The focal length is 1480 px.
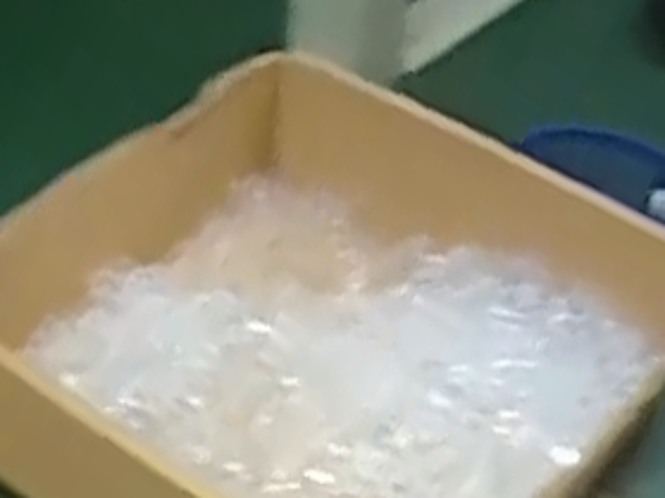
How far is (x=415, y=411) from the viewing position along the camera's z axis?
0.522 m

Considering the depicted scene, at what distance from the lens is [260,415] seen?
52.5cm

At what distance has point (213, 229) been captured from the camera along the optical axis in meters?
0.591

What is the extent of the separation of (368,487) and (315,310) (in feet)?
0.282

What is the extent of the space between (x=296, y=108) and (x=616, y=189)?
150 mm

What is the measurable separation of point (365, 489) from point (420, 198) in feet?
0.464

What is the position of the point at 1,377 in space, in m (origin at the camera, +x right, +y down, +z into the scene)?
(-0.104, 0.040, 0.463)

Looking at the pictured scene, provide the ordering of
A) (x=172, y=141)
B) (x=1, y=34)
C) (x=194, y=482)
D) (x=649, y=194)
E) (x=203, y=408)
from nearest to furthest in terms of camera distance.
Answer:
(x=194, y=482)
(x=203, y=408)
(x=172, y=141)
(x=649, y=194)
(x=1, y=34)

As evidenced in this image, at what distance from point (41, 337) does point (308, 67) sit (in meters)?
0.150

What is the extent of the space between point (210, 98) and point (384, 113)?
0.067m

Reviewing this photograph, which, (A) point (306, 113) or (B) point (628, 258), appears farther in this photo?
(A) point (306, 113)

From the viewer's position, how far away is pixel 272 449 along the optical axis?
51.5 cm

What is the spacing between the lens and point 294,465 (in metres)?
0.508

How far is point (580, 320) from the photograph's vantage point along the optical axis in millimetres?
537

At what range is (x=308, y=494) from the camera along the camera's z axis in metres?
0.493

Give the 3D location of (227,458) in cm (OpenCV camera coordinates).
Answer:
(-3.6, 7.2, 50.9)

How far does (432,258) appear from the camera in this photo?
57.1cm

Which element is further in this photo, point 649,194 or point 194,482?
point 649,194

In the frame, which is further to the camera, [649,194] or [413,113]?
[649,194]

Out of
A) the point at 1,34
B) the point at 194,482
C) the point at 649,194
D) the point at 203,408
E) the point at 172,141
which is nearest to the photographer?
the point at 194,482

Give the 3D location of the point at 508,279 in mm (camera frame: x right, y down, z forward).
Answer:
(65, 11, 545)

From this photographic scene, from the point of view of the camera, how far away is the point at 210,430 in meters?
0.515

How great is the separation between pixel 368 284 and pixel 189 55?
0.577 ft
